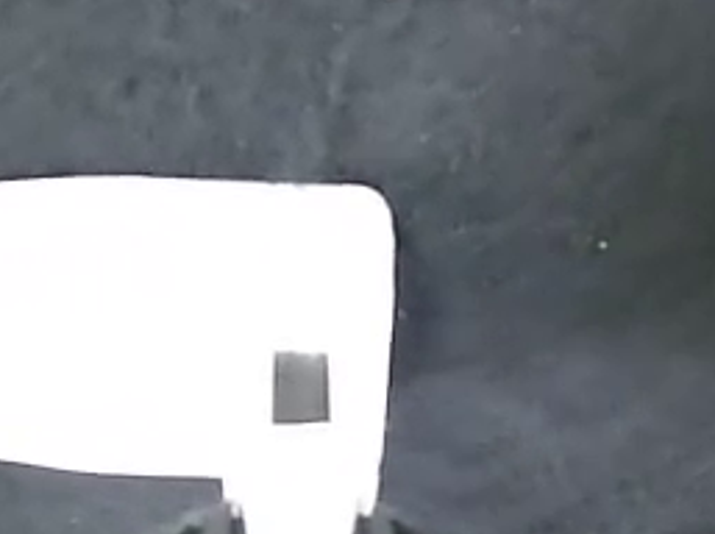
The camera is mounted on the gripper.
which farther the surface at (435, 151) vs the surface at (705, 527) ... The surface at (705, 527)
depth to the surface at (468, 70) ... 13.1cm
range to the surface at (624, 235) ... 14.1cm
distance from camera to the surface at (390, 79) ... 13.2cm
